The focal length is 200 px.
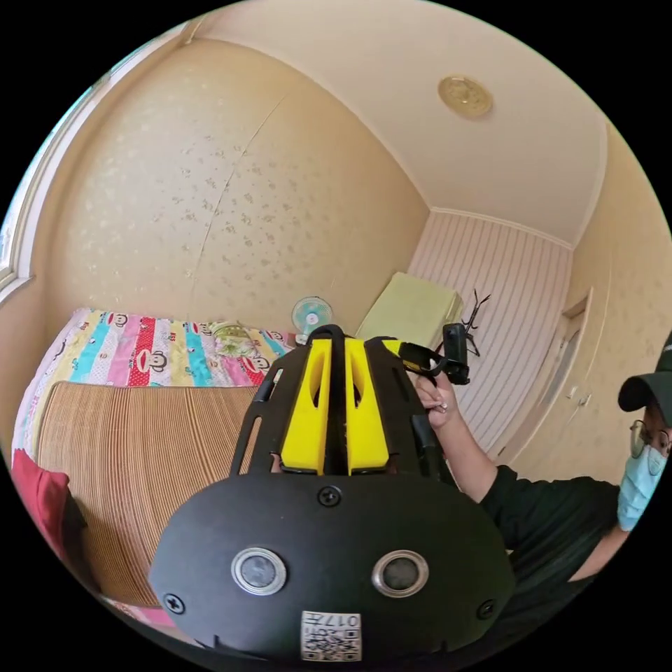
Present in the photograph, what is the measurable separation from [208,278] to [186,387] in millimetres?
943

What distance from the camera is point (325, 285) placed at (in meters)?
2.13

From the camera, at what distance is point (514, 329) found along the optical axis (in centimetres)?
202.1

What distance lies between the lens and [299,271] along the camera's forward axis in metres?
1.85

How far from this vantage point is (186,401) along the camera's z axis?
0.73m

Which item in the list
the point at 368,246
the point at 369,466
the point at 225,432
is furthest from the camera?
the point at 368,246

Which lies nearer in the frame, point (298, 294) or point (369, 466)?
point (369, 466)

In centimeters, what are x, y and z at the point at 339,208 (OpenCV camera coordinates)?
(0.1, -138.4, 174.3)

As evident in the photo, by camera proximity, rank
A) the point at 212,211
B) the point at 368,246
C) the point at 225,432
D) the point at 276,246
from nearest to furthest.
the point at 225,432 → the point at 212,211 → the point at 276,246 → the point at 368,246

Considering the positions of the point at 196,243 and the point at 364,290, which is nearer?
the point at 196,243

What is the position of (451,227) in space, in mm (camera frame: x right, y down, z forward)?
(1789, -1841, 2518)

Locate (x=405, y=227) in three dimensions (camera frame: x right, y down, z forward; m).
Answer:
(0.960, -1.685, 2.472)

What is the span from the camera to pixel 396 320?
2619 mm

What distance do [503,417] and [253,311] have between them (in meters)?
3.40

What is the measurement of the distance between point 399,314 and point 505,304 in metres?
1.54

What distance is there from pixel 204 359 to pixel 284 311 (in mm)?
1008

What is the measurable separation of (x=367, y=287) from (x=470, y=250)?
1700 millimetres

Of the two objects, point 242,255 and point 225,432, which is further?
point 242,255

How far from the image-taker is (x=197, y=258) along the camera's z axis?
3.946 ft

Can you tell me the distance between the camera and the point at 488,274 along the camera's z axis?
221.7 cm

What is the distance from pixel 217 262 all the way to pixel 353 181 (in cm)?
156.6

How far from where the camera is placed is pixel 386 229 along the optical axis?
2.27 m

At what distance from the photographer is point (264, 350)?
60.73 inches
